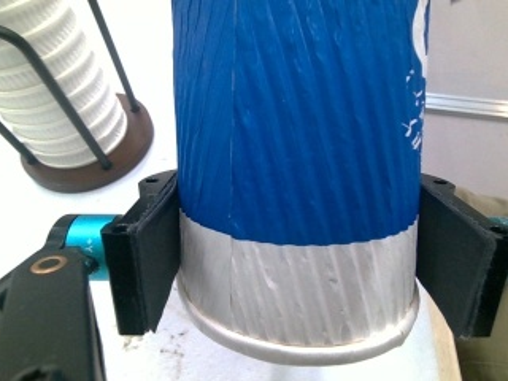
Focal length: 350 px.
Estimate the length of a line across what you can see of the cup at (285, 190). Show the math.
Real size ≈ 5.6 cm
Edges: (180, 192), (419, 188)
Size in the image = √((419 − 180)² + (192 − 188)²) = 239 px
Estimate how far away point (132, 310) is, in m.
0.07
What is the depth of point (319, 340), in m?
0.07
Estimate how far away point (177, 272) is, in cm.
9.2
